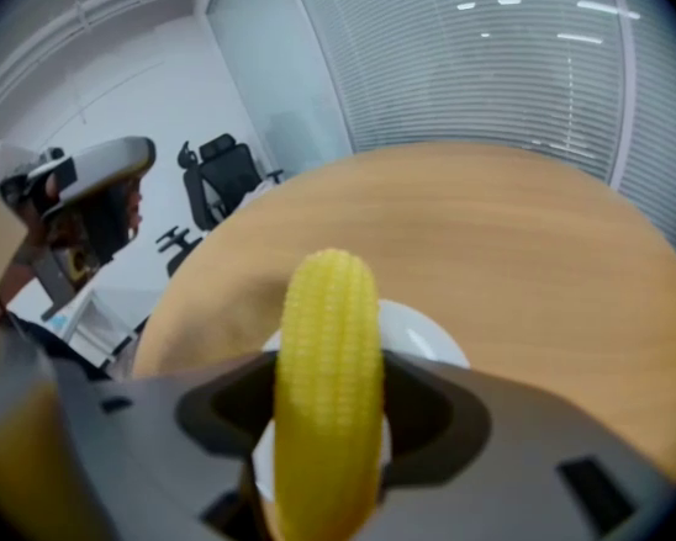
Depth reading at the round wooden table at (485,235)?
Answer:
The round wooden table at (485,235) lies at roughly 7 inches from the camera.
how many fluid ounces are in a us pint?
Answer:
there are 16 us fluid ounces in a us pint.
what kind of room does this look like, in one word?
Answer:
office
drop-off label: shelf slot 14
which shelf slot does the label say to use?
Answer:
slot 14
camera to the spot at (399,261) distance pls
Answer:
The camera depth at the spot at (399,261) is 7 inches.
How far away does the yellow corn cob at (325,396) sit from the point where this was shot?
Answer:
From the lens, the yellow corn cob at (325,396) is about 3 inches away.
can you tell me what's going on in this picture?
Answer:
a gripper is holding a yellow corn cob above a white plate on a wooden table, with an office chair and window blinds in the background.
Estimate depth: the small white plate at (423,337).
Answer:
Measured from the camera, the small white plate at (423,337) is 5 inches away.
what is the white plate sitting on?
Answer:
the white plate is on the wooden table.
